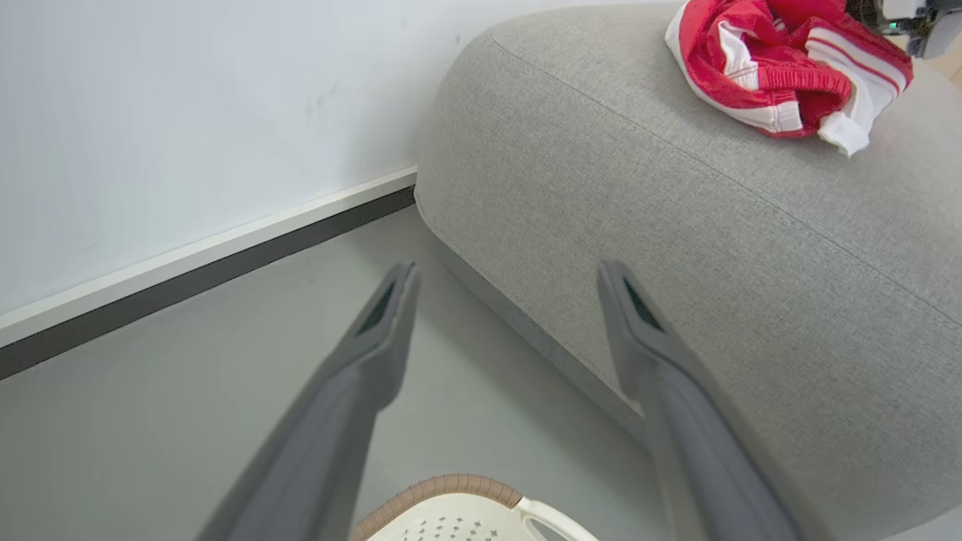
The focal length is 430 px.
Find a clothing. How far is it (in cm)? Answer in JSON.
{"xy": [784, 62], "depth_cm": 30.6}
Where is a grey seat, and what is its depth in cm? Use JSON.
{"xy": [843, 275], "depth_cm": 27.4}
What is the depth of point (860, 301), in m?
0.269
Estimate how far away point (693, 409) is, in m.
0.068
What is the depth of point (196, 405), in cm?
41.1
